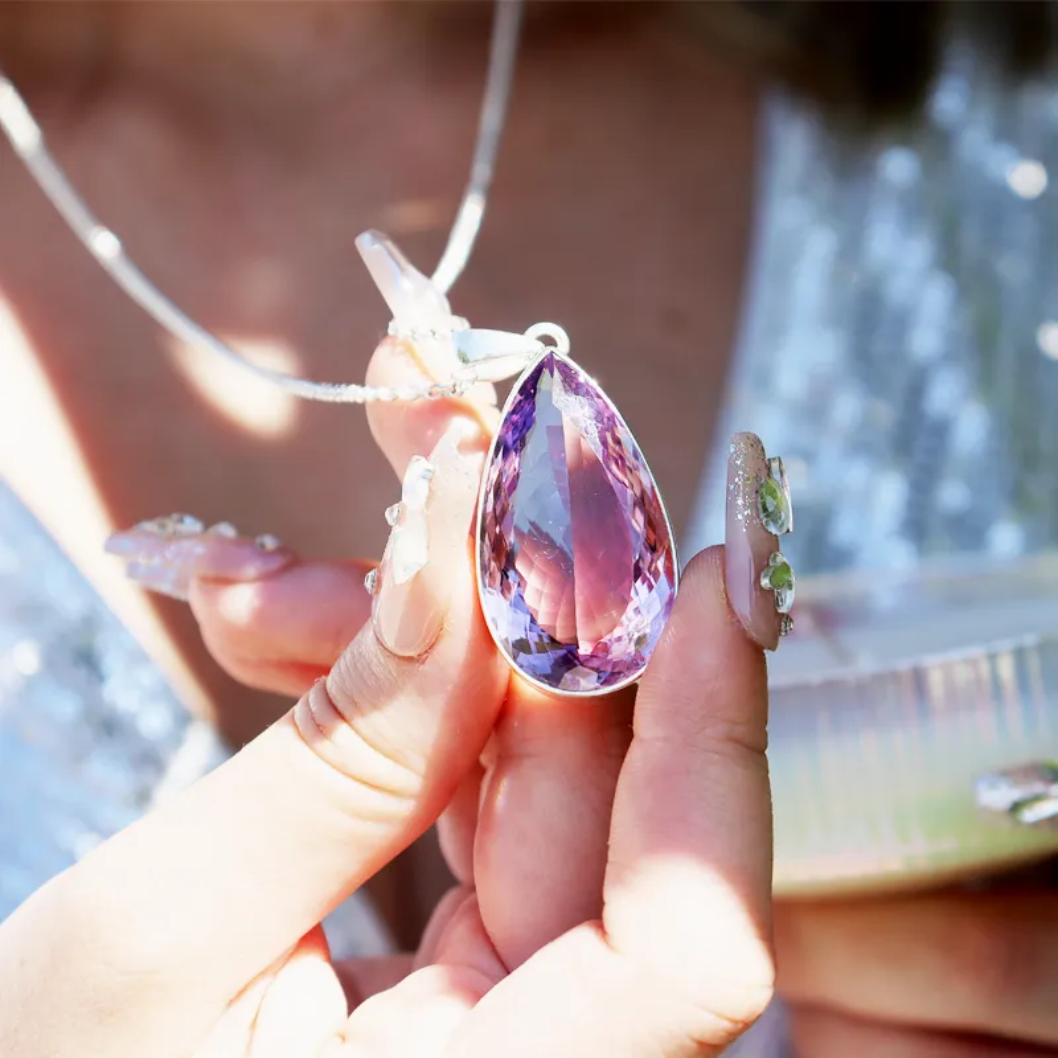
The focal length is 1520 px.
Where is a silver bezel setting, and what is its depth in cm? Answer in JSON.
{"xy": [479, 527], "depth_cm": 16.0}
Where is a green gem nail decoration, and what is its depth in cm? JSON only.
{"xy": [779, 581], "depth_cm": 15.1}
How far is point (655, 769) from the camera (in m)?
0.154
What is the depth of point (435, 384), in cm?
16.5
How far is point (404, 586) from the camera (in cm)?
15.3
